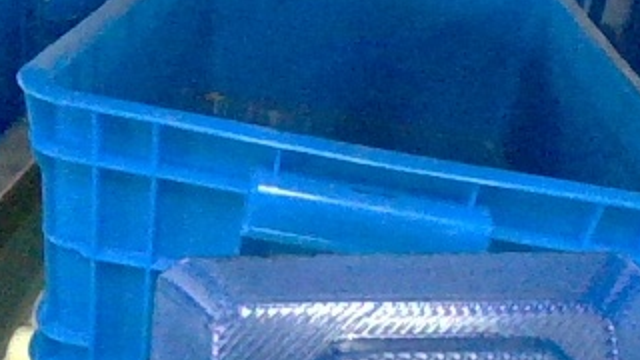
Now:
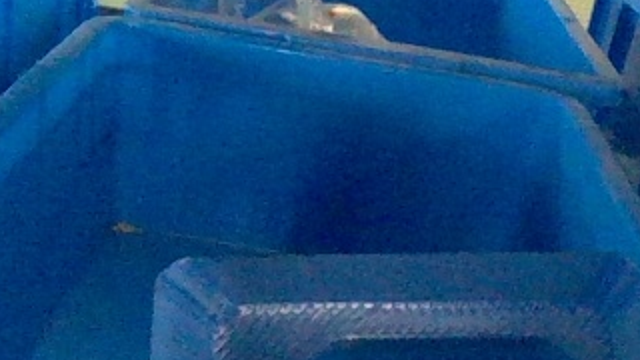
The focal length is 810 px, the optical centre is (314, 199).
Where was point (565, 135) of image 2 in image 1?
[553, 10]
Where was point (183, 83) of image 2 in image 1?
out of view
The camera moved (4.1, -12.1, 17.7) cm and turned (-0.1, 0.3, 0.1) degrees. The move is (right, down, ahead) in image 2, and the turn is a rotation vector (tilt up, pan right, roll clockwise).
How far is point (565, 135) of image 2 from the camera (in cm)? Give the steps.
Same point in image 1: (553, 10)
Lens distortion: small
Without the rotation = (553, 10) rotated by (0.1, -0.3, -0.1) degrees = (548, 8)
Shift in y = 8 - 135 = -127 px
Pixels from centre = 8 - 199 = -191 px
Depth = (focal length · move down - pixels from centre · move ahead) / shift = (810 · (-12.1) - (-191) · 17.7) / (-127) = (-9801 - (-3380.7)) / (-127) = -6420.3 / (-127) = 50.6 cm
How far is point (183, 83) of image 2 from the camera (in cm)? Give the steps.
Same point in image 1: out of view, so can't triangulate
Depth by eye ≈ 55.0 cm
